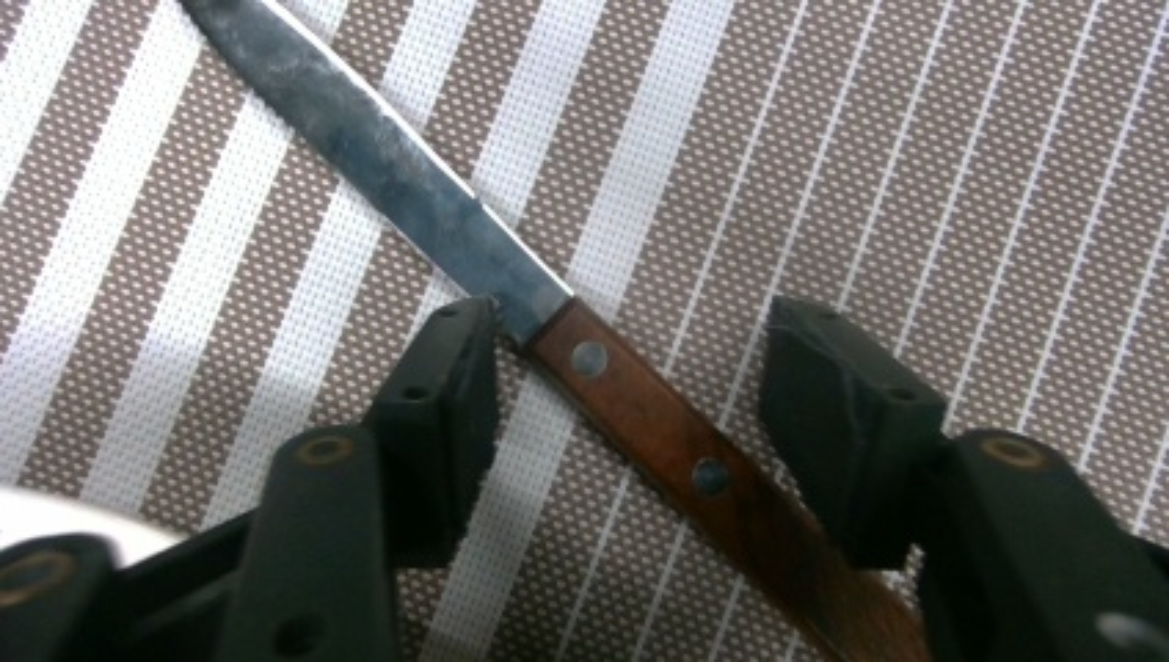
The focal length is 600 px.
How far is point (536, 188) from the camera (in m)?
0.109
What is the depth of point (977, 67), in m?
0.111
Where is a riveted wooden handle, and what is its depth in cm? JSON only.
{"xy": [842, 608], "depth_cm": 8.6}
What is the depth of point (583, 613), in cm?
10.6
